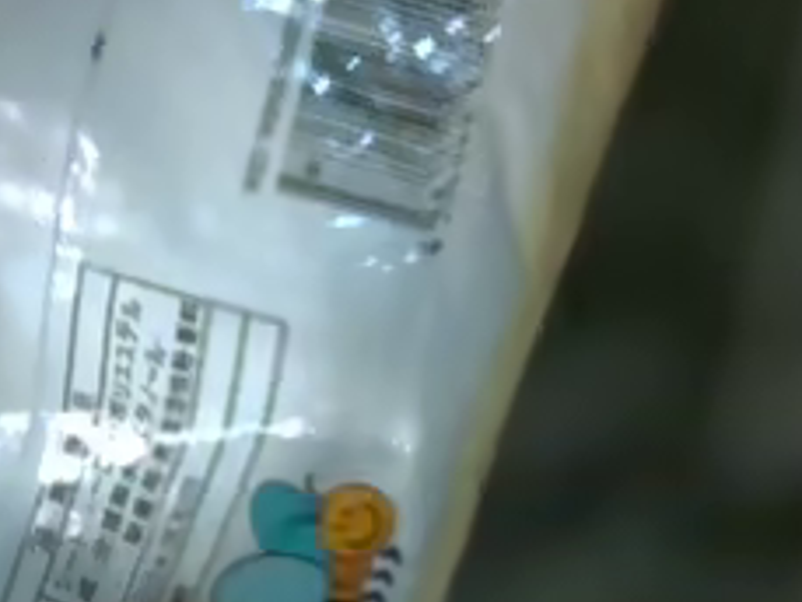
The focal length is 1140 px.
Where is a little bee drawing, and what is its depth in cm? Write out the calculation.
Pixel: (309, 582)
Edge pixels: (257, 543), (386, 587)
Apparent span = sqrt((386 - 257)^2 + (587 - 543)^2) = 136 px
Actual span: about 1.2 cm
Distance from the camera = focal length * actual span / apparent span = 1140 * 1.2 / 136 = 10.1 cm
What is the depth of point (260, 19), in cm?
10.1
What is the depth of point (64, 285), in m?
0.10
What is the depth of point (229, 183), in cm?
10.0
